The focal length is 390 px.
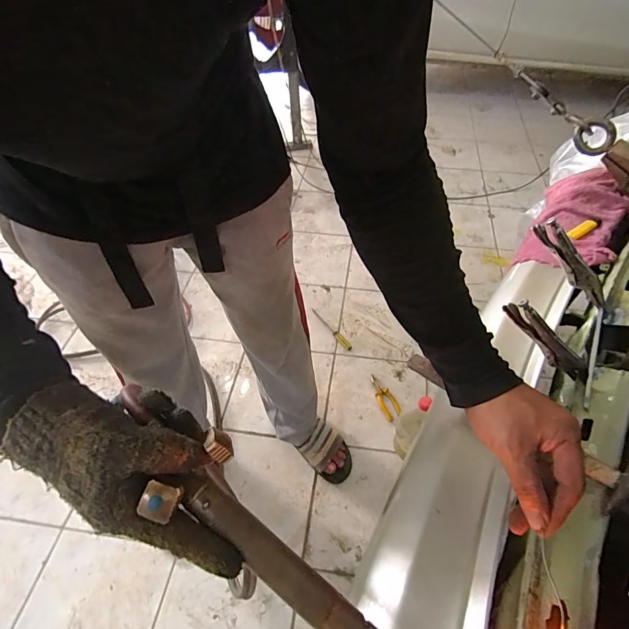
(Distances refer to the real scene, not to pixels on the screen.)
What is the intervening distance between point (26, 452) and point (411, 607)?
356 mm

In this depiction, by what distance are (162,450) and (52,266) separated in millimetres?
402

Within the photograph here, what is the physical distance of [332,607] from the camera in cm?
27.3

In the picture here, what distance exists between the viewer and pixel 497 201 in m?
1.886

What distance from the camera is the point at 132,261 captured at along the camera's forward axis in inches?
21.72

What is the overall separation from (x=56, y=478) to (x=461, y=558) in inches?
14.16

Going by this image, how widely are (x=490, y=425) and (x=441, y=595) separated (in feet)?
0.590

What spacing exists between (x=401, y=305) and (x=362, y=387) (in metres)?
0.892

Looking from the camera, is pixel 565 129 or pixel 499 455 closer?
pixel 499 455

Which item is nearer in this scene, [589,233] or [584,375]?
[584,375]

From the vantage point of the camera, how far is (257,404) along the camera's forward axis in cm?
126.0

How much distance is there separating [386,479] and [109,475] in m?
0.946

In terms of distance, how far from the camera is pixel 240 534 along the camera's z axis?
281mm

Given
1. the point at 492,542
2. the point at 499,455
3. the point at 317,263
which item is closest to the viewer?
the point at 499,455

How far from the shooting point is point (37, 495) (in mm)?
1104

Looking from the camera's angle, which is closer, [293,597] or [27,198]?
[293,597]

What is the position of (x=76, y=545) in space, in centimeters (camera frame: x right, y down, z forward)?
(-59.6, 58.0, 102.4)

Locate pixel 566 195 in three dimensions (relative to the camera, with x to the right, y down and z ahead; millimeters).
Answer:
(528, -248, 781)

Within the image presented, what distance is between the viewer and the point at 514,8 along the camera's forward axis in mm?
2120

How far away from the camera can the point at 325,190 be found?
190.2 centimetres

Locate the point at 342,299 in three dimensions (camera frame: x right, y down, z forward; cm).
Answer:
(11.1, -5.7, 148.6)

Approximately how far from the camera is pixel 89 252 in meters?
0.525

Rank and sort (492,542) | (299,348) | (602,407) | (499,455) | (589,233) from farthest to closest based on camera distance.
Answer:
(299,348)
(589,233)
(602,407)
(492,542)
(499,455)
